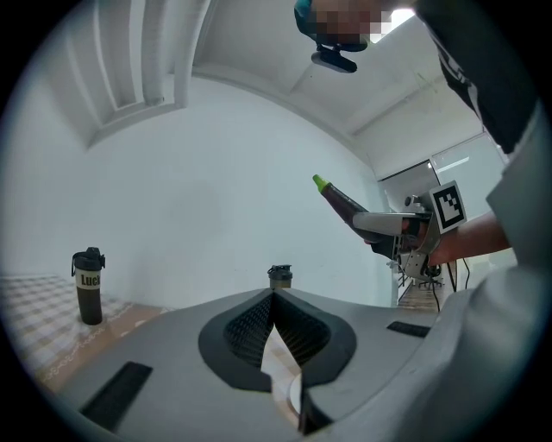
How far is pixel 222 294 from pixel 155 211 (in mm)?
476

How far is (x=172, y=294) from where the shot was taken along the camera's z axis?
414mm

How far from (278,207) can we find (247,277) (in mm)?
419

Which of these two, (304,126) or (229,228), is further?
(304,126)

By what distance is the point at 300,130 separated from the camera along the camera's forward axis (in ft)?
3.556

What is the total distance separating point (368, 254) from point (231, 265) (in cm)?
136.0

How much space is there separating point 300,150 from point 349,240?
885mm

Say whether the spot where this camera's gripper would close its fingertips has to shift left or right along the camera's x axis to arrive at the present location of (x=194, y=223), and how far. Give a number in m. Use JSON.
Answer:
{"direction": "left", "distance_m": 0.380}

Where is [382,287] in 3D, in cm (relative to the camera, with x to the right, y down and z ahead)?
(134.3, 85.6, 128.9)

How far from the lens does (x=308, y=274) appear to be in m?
0.765

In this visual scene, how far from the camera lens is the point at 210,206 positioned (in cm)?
57.5

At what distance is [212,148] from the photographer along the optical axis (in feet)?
2.083

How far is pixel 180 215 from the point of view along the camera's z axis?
1.647 ft

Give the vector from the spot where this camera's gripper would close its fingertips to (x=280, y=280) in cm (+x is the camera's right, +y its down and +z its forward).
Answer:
(0.4, 16.6, 34.8)

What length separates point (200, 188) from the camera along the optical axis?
0.569 m

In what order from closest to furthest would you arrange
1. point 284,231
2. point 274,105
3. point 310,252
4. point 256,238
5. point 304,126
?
1. point 256,238
2. point 284,231
3. point 310,252
4. point 274,105
5. point 304,126

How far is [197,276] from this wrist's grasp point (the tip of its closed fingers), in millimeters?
546

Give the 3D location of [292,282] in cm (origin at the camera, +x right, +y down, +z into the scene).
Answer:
(8.8, 35.3, 70.0)

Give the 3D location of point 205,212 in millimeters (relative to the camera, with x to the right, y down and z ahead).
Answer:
(-334, -39, 561)

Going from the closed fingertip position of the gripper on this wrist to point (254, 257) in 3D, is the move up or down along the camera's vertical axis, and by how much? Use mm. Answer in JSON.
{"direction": "down", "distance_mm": 129}

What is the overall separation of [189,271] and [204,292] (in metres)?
0.112

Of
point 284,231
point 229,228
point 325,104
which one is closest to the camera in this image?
point 229,228

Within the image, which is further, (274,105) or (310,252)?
(274,105)

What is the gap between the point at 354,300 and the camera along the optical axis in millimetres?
954

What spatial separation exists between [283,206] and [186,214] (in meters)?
0.520

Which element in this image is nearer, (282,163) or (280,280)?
(280,280)

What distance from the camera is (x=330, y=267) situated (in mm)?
876
